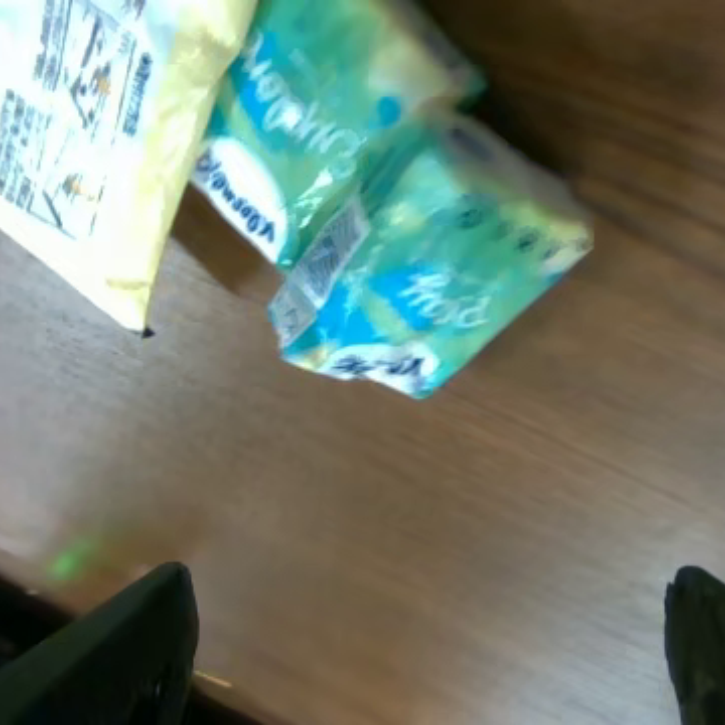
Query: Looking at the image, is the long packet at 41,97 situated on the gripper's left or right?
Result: Left.
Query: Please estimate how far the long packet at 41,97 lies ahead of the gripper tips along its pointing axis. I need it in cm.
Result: 11.1 cm.
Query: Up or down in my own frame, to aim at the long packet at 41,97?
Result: Up.
